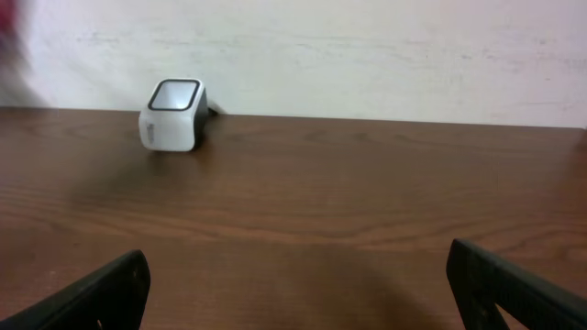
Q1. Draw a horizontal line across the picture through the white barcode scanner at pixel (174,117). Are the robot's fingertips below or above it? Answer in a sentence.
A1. In the picture, the robot's fingertips are below the white barcode scanner at pixel (174,117).

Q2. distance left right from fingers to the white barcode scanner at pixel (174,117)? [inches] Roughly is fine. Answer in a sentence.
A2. The side-to-side move that centers the gripper on the white barcode scanner at pixel (174,117) is 7 in left.

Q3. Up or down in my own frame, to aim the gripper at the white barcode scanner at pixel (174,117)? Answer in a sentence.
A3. For pointing at the white barcode scanner at pixel (174,117), the required vertical shift in the tool frame is down.

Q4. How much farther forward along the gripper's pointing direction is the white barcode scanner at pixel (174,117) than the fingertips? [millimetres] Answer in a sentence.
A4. Depth-wise, along the approach, the white barcode scanner at pixel (174,117) lies in front of the fingers by 374 mm.

